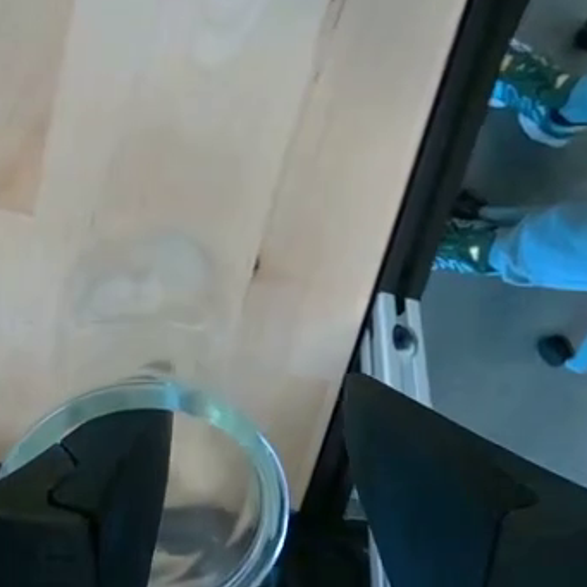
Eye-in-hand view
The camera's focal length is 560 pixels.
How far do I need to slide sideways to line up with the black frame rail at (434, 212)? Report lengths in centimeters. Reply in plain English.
It's 8.0 cm right.
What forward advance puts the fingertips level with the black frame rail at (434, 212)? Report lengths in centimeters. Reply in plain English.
About 13.2 cm.
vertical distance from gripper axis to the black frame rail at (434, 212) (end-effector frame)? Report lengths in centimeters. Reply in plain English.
Around 1.2 cm up, I think.
